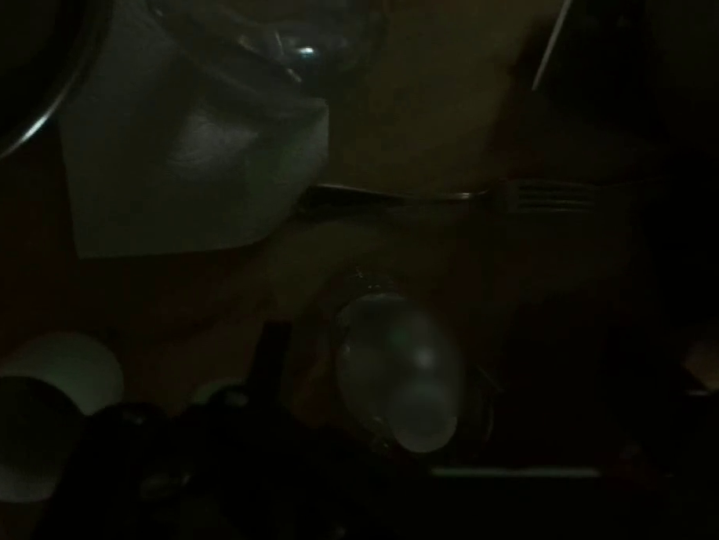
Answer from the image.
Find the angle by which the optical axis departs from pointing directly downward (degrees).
Approximately 15 degrees

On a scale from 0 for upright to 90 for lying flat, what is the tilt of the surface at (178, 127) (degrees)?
Approximately 85 degrees

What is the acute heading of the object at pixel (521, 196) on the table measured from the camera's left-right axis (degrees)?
Approximately 1 degree

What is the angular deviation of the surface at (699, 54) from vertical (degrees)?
Approximately 4 degrees

